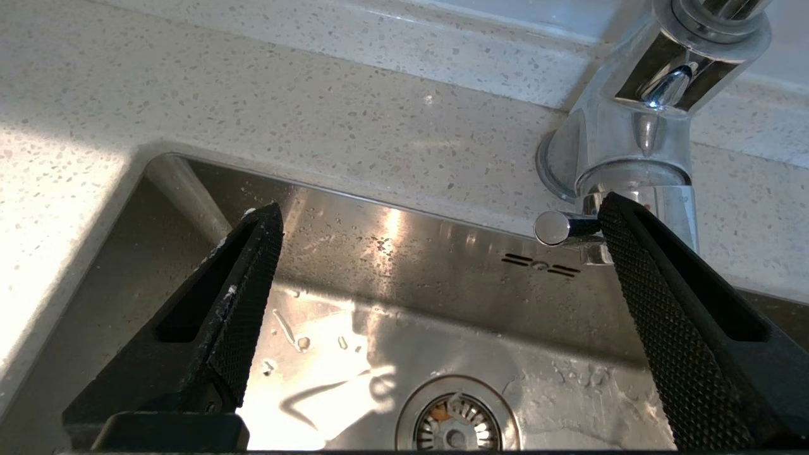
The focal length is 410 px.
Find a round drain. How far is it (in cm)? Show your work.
Location: (456, 418)
Edge pixels: (401, 413), (510, 413)
Apparent size = 510 - 401 = 109 px
Actual size ≈ 10.2 cm
Depth = focal length × actual size / apparent size = 410 × 10.2 / 109 = 38.4 cm
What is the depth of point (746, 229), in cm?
27.3
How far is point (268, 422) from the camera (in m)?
0.36
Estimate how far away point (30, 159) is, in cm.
25.0
